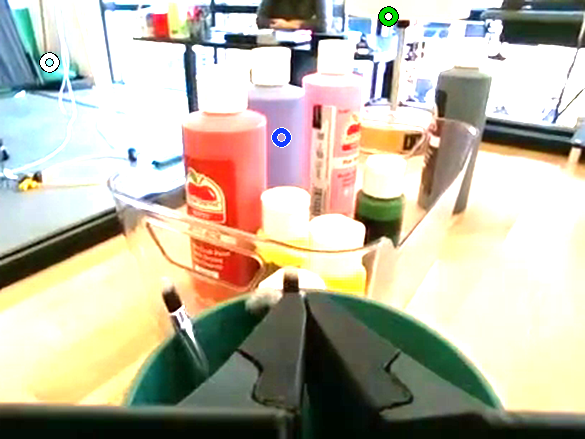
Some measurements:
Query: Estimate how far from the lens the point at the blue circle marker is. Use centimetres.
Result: 33 cm
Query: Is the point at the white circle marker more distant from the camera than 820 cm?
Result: Nope
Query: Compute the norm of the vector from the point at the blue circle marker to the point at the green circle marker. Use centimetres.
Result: 34 cm
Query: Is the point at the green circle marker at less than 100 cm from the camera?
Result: Yep
